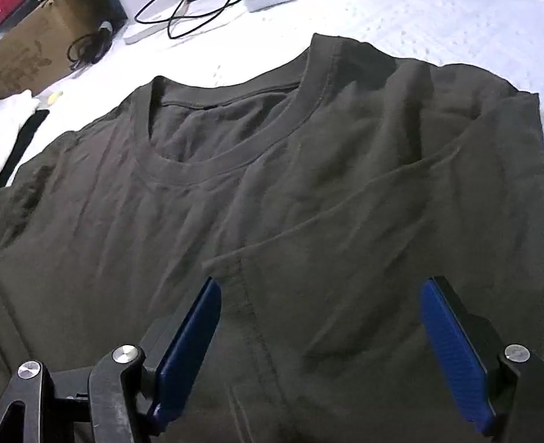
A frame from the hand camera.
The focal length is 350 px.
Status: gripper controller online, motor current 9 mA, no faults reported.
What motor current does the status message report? The status message reports a motor current of 9 mA.
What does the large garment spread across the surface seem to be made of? It seems to be made of soft, wrinkled knit fabric, possibly cotton.
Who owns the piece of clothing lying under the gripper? The photo doesn't show who owns it, so I can't tell.
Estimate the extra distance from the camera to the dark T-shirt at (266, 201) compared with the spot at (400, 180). 3.1cm.
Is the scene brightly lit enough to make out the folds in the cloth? Yes, clearly lit
